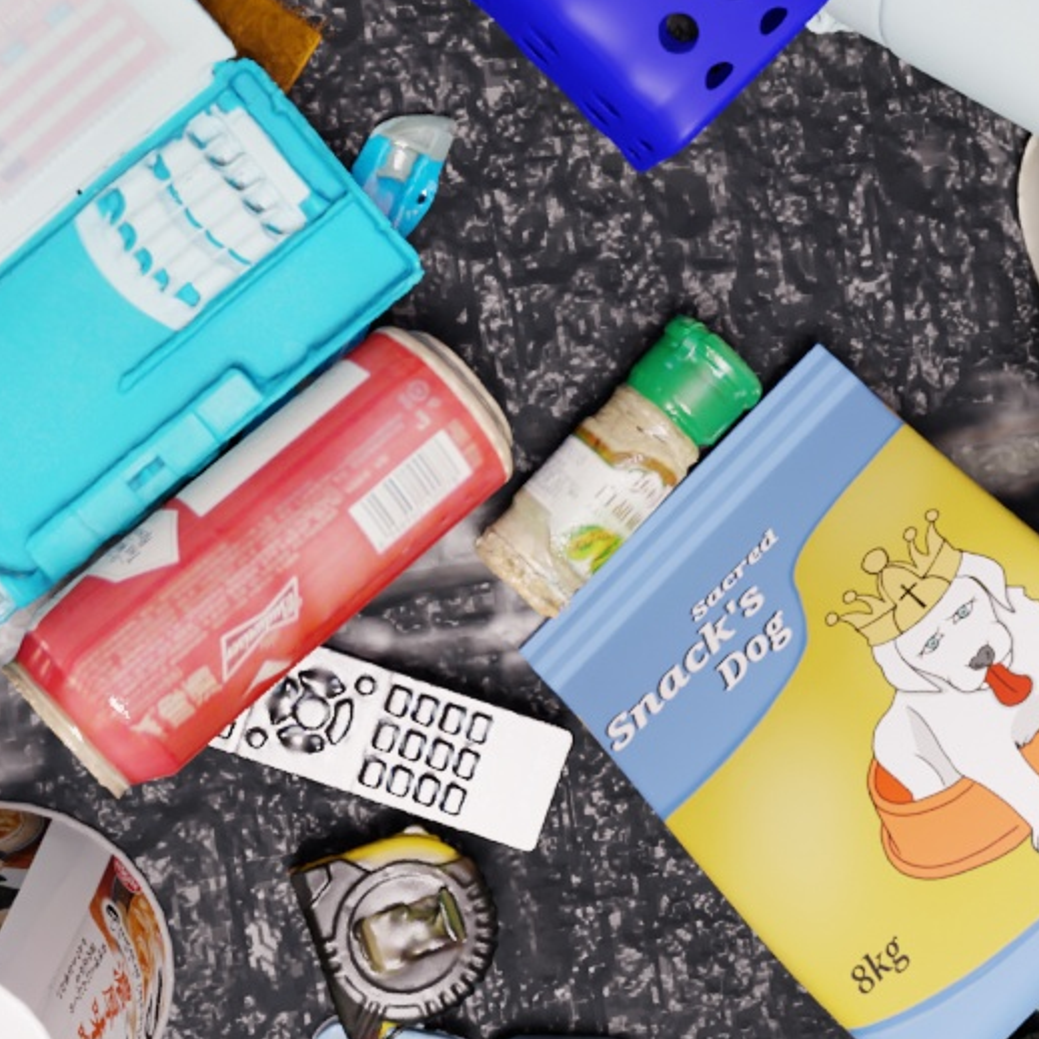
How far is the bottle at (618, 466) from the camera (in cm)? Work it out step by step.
Edges: (728, 344), (502, 581)
Physical span ~ 11.3 cm
Apparent span = sqrt((728 - 502)**2 + (581 - 344)**2) = 327 px
Focal length ~ 1840 px
Distance = focal length * physical span / apparent span = 1840 * 11.3 / 327 = 63.6 cm
